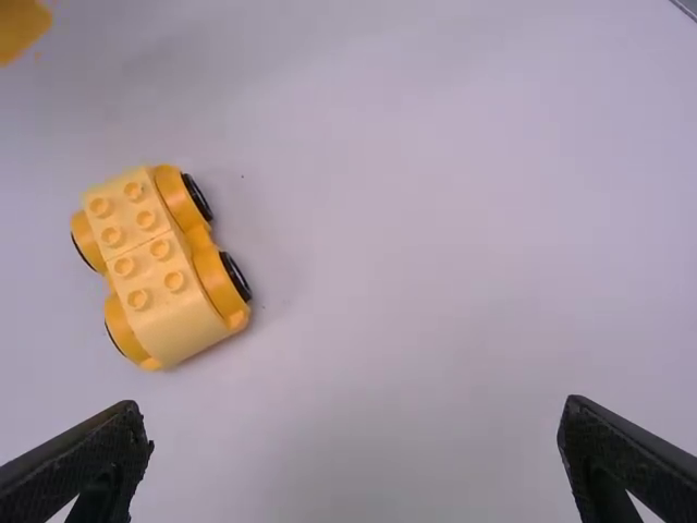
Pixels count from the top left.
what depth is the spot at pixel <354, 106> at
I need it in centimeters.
24.7
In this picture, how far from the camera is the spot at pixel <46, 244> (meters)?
0.223
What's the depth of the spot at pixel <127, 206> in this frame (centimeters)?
18.7
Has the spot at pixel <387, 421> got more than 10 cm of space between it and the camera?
yes
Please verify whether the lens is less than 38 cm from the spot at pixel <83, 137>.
yes
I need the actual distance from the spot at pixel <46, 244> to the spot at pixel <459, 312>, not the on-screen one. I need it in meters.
0.217
